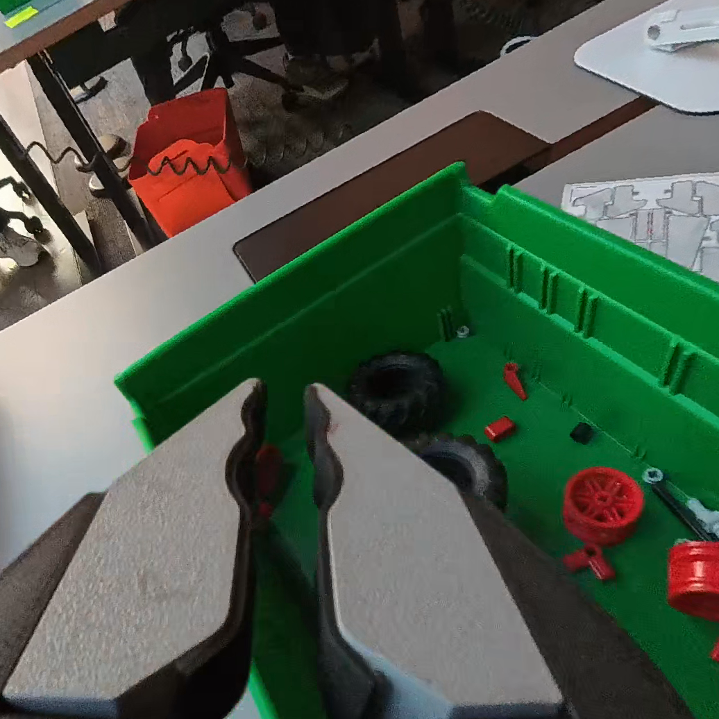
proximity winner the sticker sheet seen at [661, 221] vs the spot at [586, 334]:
spot at [586, 334]
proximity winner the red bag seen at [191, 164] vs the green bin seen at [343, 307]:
green bin
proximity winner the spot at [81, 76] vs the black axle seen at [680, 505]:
black axle seen at [680, 505]
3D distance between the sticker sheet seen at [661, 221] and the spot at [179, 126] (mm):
1891
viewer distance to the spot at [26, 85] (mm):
3438
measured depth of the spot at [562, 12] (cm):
210
